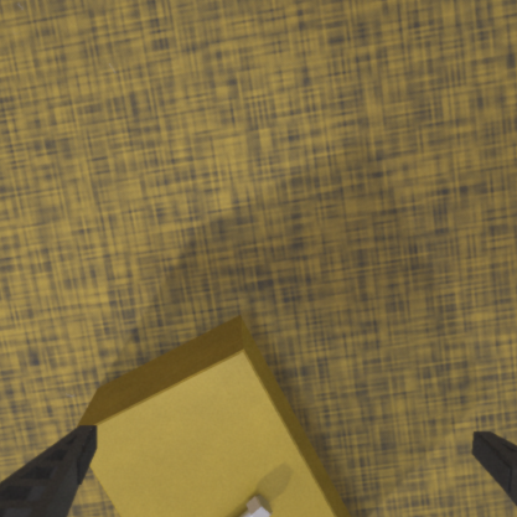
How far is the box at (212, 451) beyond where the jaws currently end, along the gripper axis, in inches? Looks like 3.3 in.
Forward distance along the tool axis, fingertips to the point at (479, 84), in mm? Estimated 133 mm.
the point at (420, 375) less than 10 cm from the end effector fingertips nope
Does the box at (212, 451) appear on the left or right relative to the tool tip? Going by the photo, left.
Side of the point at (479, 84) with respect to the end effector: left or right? That's right.
